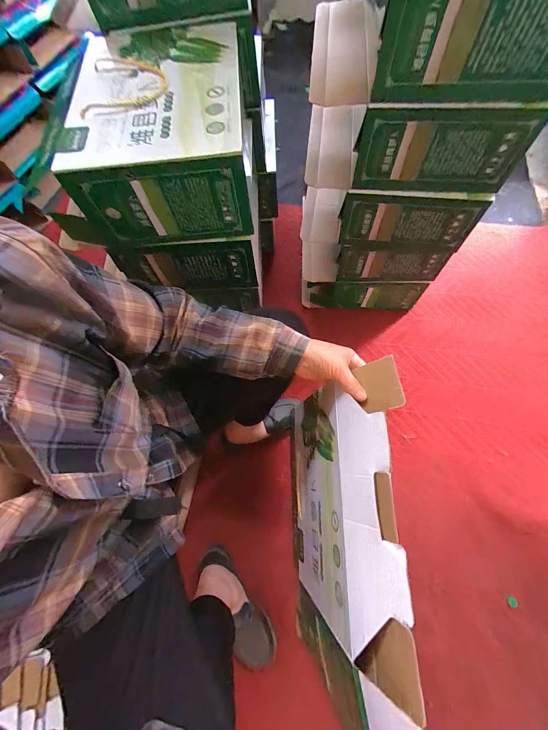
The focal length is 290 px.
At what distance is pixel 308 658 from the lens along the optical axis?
622 mm

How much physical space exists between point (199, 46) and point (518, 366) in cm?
109.7

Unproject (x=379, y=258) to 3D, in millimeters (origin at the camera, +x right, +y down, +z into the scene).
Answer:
(268, -270, 725)

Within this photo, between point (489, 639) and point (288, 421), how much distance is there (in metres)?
0.66

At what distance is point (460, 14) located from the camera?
340 millimetres

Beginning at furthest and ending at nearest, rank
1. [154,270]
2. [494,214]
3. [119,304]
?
1. [494,214]
2. [154,270]
3. [119,304]

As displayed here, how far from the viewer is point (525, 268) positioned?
3.191 ft

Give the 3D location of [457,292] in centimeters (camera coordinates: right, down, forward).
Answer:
(61.1, -24.1, 94.8)

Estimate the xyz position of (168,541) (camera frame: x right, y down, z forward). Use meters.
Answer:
(-0.164, 0.276, 0.445)

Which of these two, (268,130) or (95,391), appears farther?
(268,130)

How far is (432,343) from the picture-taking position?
0.90 metres

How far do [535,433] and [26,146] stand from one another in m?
1.99

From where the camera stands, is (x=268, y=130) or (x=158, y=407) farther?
(x=268, y=130)

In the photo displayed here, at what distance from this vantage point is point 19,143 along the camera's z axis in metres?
1.07

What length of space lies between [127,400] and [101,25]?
2.328 ft

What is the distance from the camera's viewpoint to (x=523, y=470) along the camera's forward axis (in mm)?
753

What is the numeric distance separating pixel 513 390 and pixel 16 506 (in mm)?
1097

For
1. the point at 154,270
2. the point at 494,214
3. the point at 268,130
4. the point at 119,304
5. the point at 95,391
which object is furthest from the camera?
the point at 494,214

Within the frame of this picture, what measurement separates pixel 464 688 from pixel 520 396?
2.358ft

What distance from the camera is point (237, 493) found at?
76.4 centimetres

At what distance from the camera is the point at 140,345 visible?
1.098ft

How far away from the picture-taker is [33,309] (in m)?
0.21
